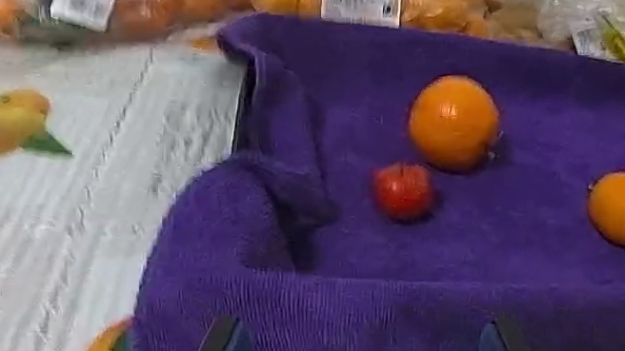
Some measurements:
Toward the purple towel at [356, 305], does the orange at [452, 126] need to move up or down in the image?
Down
Getting the purple towel at [356, 305] to the orange at [452, 126] means moving it which way on screen, right or left?
Right
Down or up: in the picture, where is the small red fruit at [404, 189] compared with the orange at [452, 126]?
Down
If the purple towel at [356, 305] is the reference, is the orange at [452, 126] closer to the camera or farther away?
Farther
For grasp planning: is the width of the small red fruit at [404, 189] more than 4 centimetres?
No
